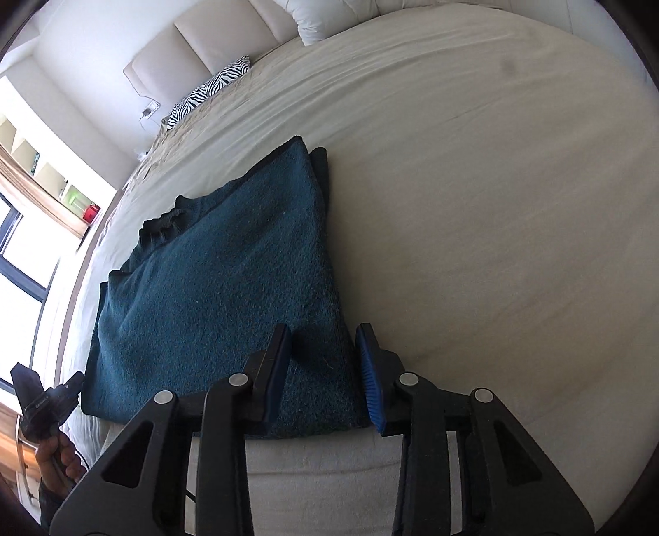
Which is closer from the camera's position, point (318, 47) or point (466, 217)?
point (466, 217)

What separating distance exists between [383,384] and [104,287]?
538mm

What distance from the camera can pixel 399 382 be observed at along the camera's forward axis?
78 millimetres

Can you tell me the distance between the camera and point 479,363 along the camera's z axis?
0.365ft

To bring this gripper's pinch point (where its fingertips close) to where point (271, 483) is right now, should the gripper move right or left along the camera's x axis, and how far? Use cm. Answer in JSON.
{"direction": "left", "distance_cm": 3.5}

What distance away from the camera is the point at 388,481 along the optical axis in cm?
10.1

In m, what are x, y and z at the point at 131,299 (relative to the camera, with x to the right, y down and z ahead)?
(-0.270, 0.042, 0.290)

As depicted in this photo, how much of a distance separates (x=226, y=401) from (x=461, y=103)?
0.30m

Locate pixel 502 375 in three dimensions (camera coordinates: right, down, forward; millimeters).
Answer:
(93, 55, 103)

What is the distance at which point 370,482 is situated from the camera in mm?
104

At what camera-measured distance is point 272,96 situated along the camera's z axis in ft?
1.44

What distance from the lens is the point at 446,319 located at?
13.0cm

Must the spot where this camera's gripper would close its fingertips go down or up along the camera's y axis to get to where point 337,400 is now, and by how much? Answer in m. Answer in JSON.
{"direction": "down", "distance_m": 0.031}

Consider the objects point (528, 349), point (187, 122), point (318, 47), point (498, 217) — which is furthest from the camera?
point (187, 122)

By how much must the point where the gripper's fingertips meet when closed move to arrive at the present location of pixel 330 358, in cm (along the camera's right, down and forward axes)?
(0.2, 1.0, 0.3)

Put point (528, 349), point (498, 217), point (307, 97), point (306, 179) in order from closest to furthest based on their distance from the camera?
point (528, 349) → point (498, 217) → point (306, 179) → point (307, 97)

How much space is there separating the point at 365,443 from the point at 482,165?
20.4cm

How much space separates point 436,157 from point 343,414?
0.19 m

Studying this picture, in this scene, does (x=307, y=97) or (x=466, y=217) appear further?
(x=307, y=97)

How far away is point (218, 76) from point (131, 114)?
1.08 m

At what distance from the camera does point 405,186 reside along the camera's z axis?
18.2 centimetres

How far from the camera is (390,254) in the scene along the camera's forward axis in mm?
162

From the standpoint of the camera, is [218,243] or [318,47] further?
[318,47]

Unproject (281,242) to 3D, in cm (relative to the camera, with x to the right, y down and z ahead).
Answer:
(-3.1, -2.0, 18.9)

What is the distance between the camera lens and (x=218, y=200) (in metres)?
0.28

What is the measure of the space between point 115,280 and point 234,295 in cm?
33.6

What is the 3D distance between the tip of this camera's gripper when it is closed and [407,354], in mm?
45
